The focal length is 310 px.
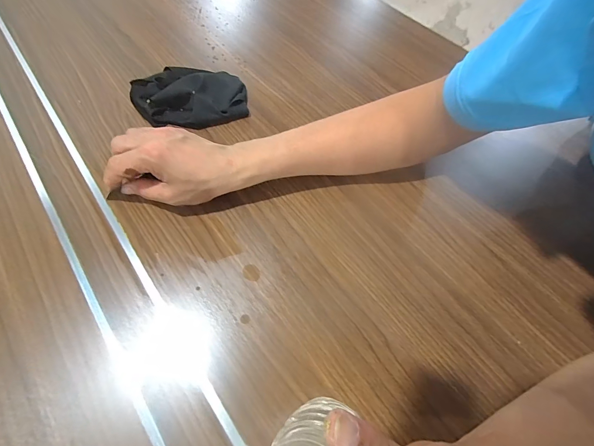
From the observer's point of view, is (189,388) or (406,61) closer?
(189,388)

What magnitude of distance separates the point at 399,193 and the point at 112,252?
1.105ft

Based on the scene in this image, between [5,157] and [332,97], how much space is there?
442 mm

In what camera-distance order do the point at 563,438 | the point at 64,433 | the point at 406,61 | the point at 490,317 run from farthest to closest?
1. the point at 406,61
2. the point at 490,317
3. the point at 64,433
4. the point at 563,438

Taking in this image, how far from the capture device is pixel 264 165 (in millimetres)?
327

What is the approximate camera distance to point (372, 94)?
0.480 m

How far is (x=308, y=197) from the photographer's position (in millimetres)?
371

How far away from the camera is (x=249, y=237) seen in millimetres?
338

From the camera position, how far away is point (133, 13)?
1.772 feet

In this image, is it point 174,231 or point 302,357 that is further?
point 174,231

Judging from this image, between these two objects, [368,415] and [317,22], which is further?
[317,22]

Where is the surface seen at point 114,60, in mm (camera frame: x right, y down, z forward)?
(-295, -263, 473)

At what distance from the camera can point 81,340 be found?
0.272 metres

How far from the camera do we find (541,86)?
23.7cm

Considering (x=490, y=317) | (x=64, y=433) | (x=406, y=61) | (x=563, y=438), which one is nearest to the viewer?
(x=563, y=438)

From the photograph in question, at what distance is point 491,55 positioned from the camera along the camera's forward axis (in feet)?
0.855

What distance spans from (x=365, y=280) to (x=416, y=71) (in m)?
0.381

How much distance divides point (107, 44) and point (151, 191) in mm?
355

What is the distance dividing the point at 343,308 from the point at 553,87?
247 mm

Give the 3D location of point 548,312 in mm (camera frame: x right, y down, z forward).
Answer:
(255, 90, 327)

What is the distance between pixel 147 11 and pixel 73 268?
0.508m

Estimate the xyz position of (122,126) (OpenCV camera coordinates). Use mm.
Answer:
(-240, -132, 405)

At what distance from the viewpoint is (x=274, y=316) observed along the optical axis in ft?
0.984
